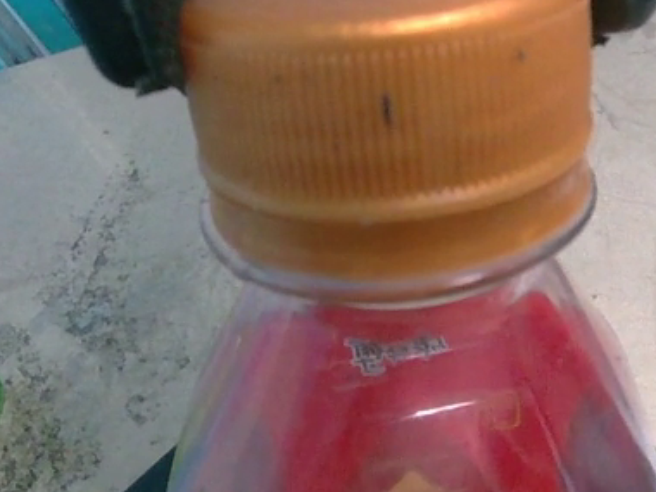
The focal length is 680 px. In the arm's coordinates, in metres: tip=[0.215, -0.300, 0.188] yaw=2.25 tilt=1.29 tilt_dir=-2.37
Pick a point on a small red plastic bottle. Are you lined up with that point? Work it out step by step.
Small red plastic bottle: pixel (413, 479)
Where the gripper would land if lowered vertically: below the image
Offset right in the image ~ 0.012 m
Offset up in the image ~ -0.023 m, ignoring height (the point only appears above the landing spot because of the viewpoint)
Image right, in the arm's axes = (cos(yaw), sin(yaw)) = (cos(2.25), sin(2.25)) = (-0.628, 0.778)
Image up, in the arm's axes = (-sin(yaw), cos(yaw)) = (-0.778, -0.628)
Move = offset right * image right + offset up * image up = 0.012 * (-0.628, 0.778) + (-0.023) * (-0.778, -0.628) = (0.010, 0.024) m
Target = tip + move = (0.215, -0.300) + (0.010, 0.024) = (0.225, -0.276) m
Distance to move = sqrt(0.010**2 + 0.024**2) = 0.026 m
Lined up (within 0.02 m)? 0.026 >= 0.02, so no
